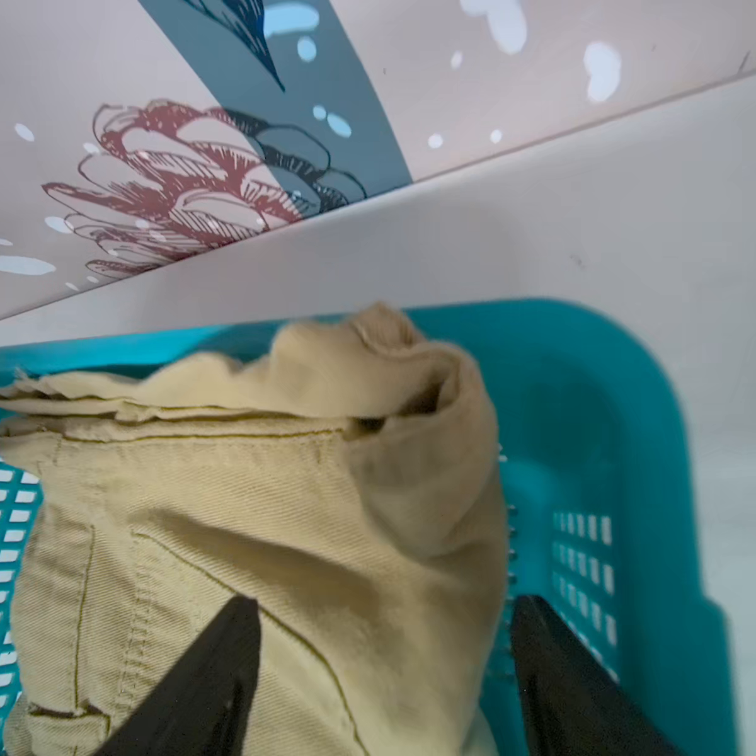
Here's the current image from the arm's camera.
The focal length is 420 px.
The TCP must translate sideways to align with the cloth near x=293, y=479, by 3.1 cm left.
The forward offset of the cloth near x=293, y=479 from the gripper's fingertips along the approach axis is 5.4 cm.
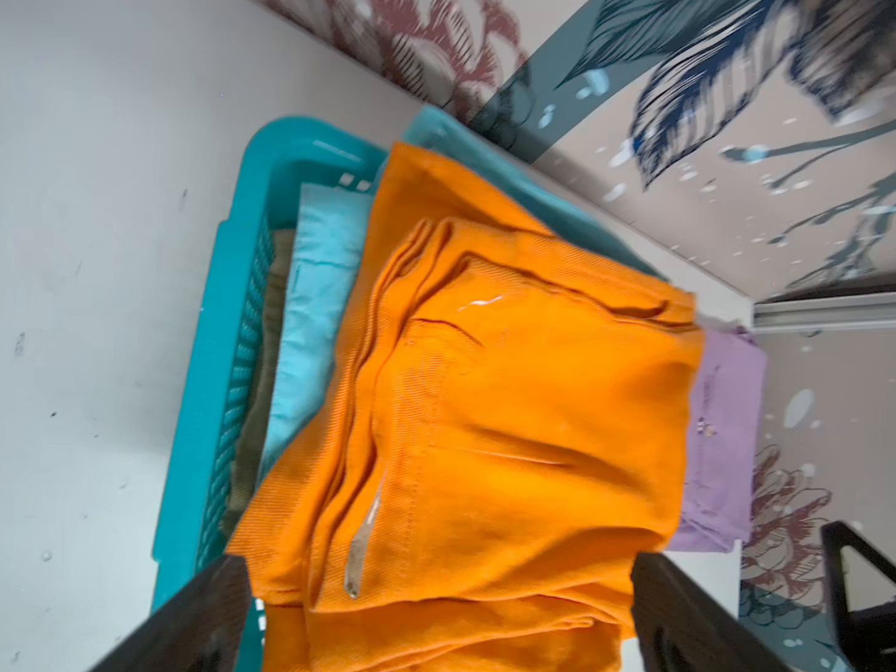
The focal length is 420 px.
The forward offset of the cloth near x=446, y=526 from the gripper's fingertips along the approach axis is 10.2 cm.
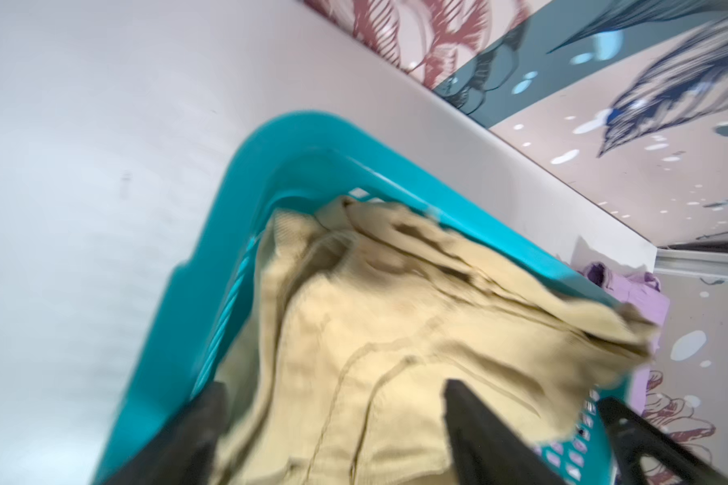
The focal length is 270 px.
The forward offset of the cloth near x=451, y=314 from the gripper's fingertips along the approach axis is 5.8 cm.
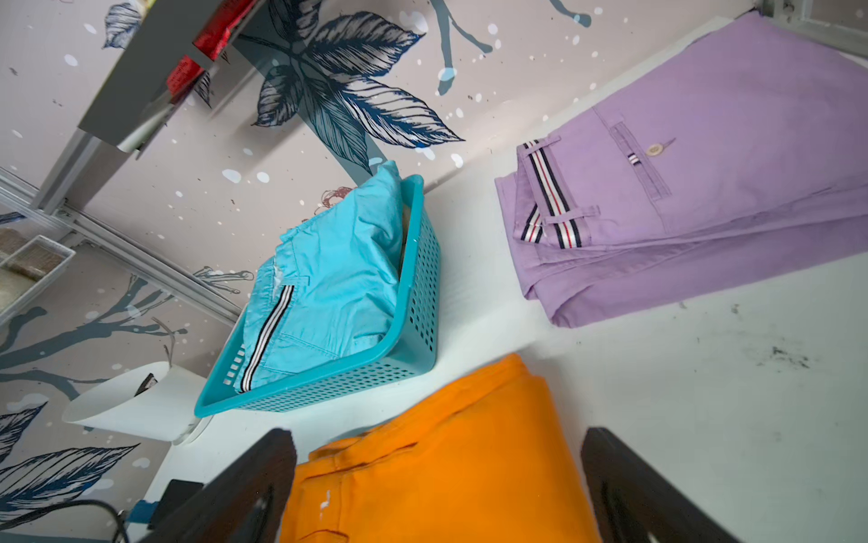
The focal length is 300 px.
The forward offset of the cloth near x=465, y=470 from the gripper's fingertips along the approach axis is 8.1 cm.
